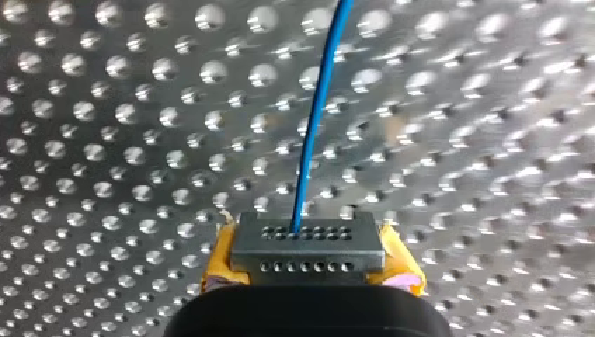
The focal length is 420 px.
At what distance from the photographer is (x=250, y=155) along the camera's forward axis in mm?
183

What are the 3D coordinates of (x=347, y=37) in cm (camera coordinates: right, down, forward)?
(1.7, -5.1, 15.1)

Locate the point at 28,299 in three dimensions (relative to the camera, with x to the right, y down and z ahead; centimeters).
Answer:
(-16.6, 7.3, 26.0)

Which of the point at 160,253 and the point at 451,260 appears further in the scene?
the point at 160,253

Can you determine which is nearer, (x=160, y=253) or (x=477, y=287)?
(x=477, y=287)

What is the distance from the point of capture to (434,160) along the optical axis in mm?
170

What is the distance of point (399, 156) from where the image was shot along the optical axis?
0.172m

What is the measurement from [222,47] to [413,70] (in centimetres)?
7.2

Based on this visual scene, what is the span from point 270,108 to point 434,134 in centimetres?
6.5

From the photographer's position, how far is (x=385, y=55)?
152mm

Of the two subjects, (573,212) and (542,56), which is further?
(573,212)

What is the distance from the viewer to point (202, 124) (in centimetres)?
17.9

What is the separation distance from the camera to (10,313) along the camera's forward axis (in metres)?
0.271

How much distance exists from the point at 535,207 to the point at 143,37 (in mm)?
170

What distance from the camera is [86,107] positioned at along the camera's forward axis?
184mm

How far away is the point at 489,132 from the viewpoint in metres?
0.161

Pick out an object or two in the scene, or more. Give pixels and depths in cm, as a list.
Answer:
- grey drilled block [306,243]: 11.3 cm

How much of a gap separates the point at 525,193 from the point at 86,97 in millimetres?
187
